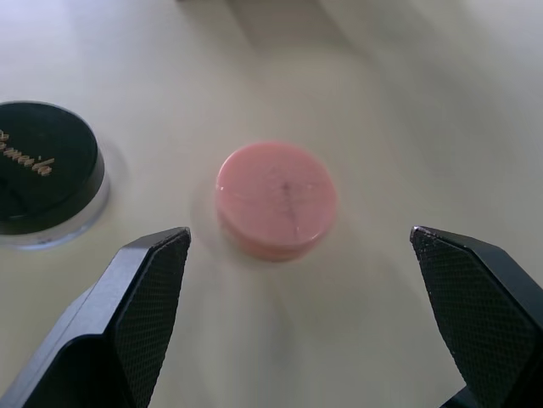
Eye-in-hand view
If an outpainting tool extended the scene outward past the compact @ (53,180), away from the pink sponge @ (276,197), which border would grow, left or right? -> left
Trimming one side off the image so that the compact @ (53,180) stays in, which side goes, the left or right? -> right
